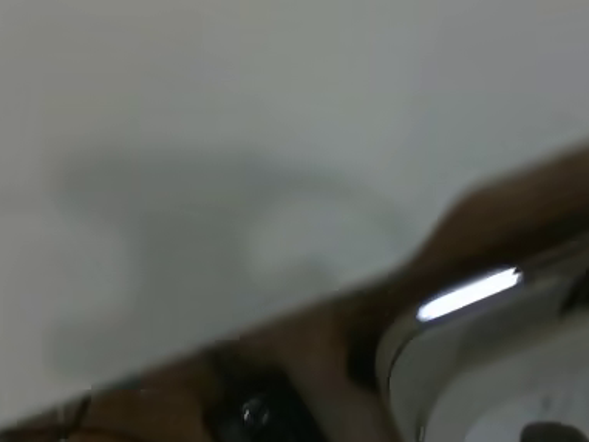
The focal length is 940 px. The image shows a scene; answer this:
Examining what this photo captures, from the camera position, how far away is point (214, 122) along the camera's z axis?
18.06 inches

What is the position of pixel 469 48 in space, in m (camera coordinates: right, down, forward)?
(0.085, -0.084, 0.466)

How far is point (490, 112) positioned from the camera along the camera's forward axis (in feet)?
1.541

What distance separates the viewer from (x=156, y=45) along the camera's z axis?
0.453m

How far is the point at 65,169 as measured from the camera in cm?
45.5

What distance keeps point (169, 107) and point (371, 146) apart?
99mm

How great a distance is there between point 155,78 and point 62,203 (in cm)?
7.3

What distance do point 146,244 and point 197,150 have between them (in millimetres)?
52

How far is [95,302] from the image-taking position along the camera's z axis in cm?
46.2

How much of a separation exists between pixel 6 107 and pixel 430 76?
19.9cm

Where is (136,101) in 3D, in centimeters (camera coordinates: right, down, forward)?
(-7.4, -5.6, 45.5)

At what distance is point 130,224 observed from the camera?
1.508 ft

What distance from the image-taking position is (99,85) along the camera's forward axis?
453 mm

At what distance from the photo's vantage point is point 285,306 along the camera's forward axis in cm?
47.1

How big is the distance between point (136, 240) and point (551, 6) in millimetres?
232

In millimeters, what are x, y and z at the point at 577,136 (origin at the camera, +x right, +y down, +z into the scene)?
(143, -43, 475)

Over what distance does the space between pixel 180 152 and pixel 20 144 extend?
0.237 feet

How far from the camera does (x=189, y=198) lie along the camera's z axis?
18.14 inches
